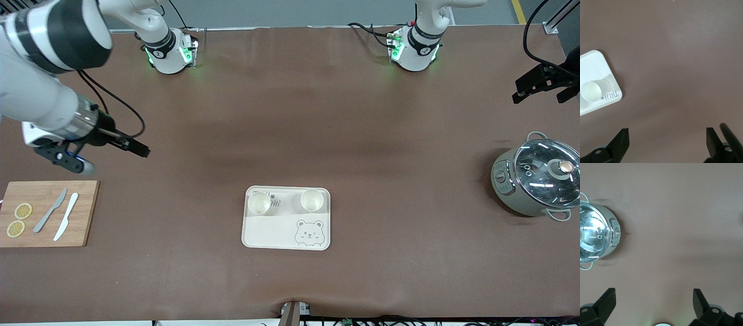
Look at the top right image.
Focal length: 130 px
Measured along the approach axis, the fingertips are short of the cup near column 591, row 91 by 32.2 cm.
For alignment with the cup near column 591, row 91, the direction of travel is left.
